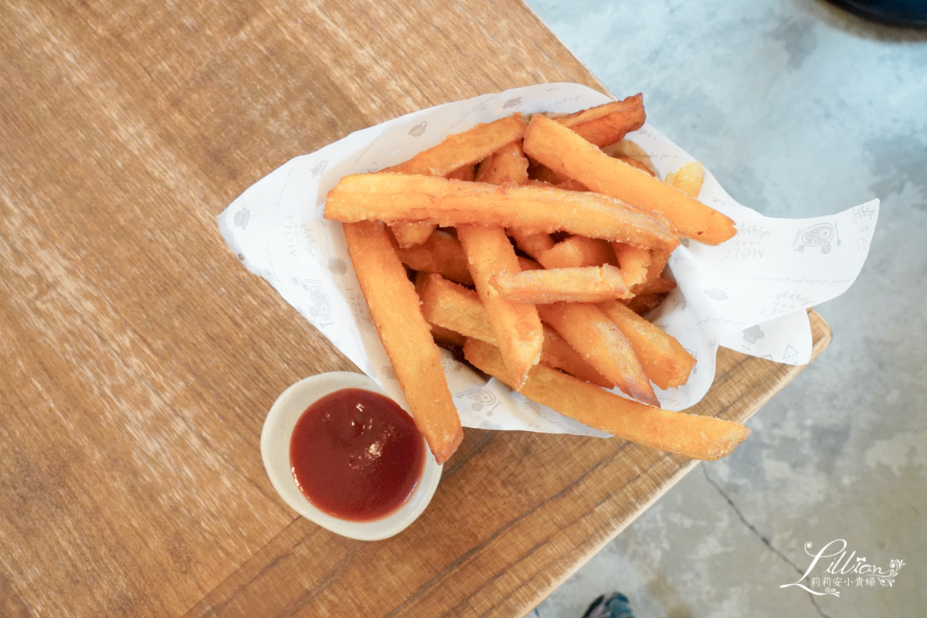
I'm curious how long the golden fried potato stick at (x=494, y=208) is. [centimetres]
Around 11.4 cm
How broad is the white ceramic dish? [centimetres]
Around 6.9 cm
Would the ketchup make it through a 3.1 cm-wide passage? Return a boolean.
False
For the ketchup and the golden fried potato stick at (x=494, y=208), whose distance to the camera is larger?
The ketchup
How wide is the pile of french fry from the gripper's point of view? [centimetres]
Around 14.2 cm
